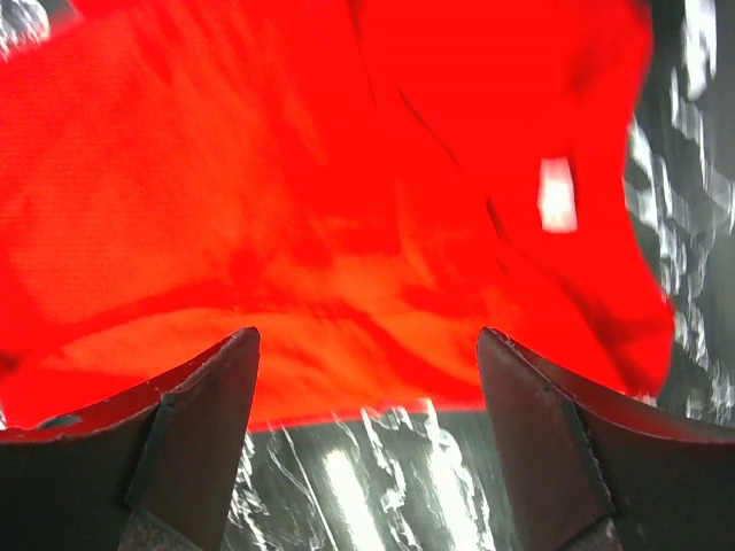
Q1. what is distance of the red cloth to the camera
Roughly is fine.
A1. 285 mm, roughly.

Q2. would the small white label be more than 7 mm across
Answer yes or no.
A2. Yes

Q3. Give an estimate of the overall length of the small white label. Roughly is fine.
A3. Maybe 39 mm.

